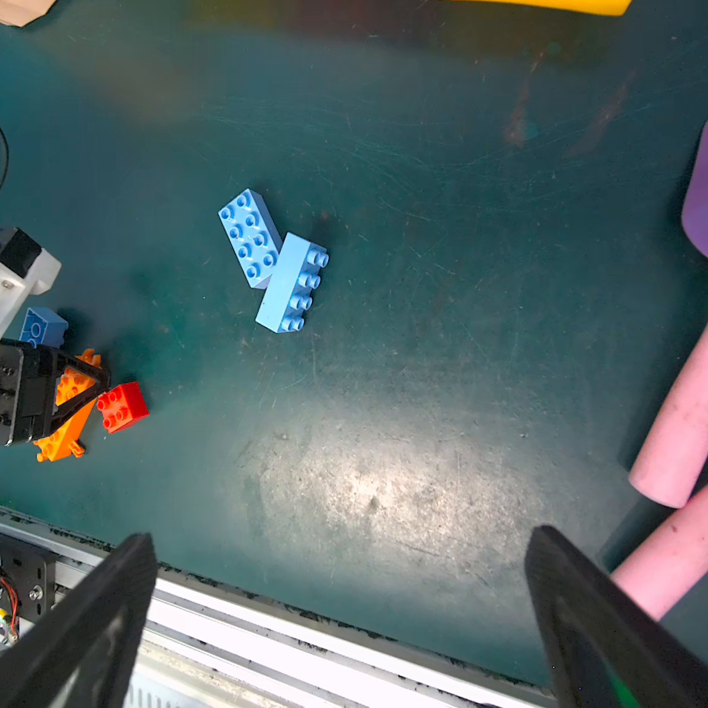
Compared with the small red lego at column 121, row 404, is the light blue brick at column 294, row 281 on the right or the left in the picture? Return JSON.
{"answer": "right"}
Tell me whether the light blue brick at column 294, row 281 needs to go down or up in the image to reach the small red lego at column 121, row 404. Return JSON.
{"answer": "down"}
